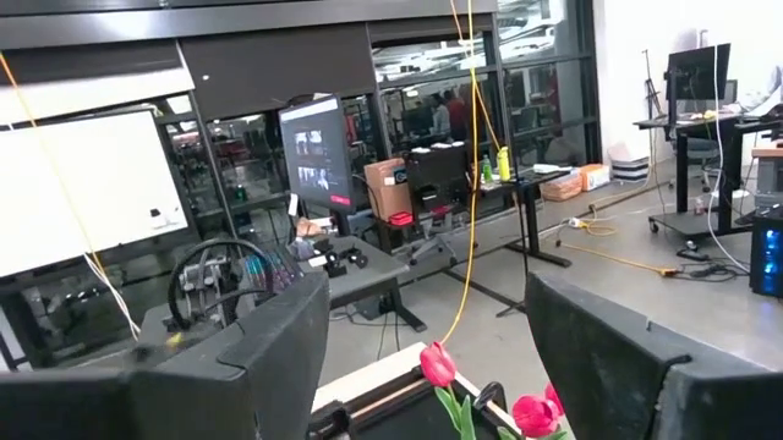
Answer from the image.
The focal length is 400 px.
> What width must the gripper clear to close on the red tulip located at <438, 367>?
3.4 cm
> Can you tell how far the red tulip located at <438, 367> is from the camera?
44.2 cm
